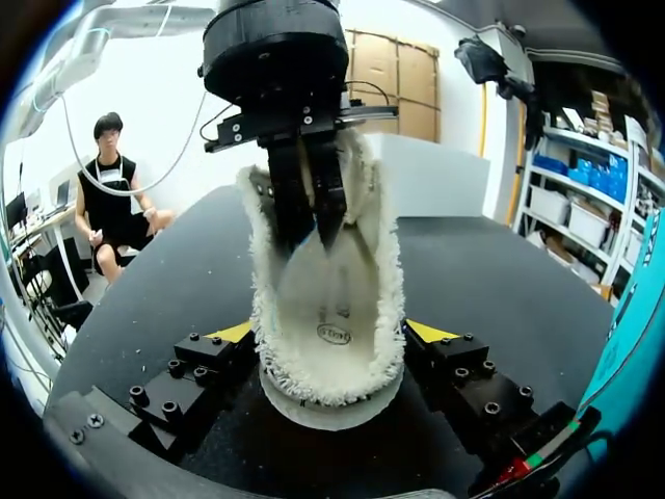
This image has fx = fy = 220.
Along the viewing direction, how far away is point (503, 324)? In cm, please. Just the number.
14
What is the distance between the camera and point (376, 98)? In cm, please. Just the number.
121
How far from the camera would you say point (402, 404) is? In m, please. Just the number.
0.09
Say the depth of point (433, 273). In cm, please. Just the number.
21
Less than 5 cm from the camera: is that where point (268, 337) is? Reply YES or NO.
NO.
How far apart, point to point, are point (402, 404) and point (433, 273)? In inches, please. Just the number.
6
